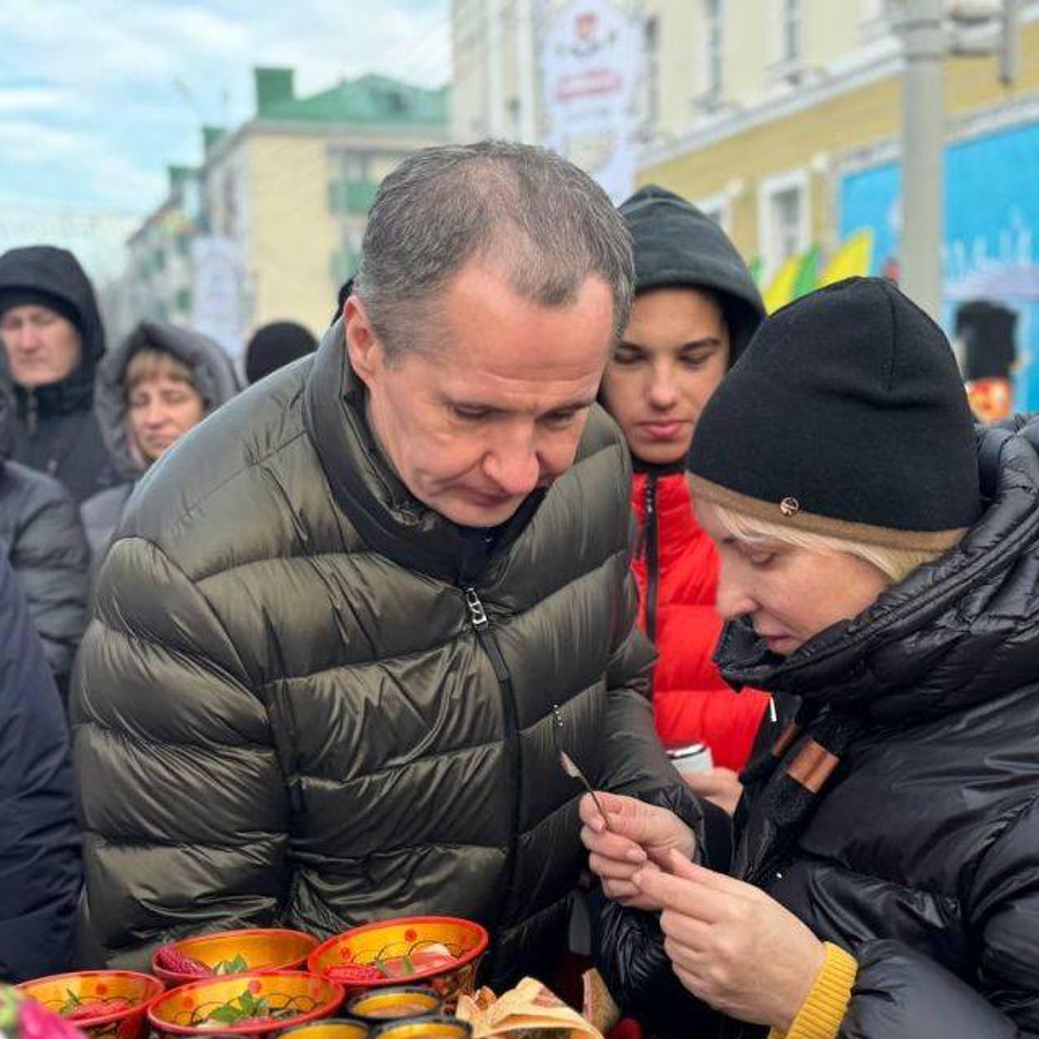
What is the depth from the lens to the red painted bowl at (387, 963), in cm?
164.1
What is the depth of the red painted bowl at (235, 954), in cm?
169.8
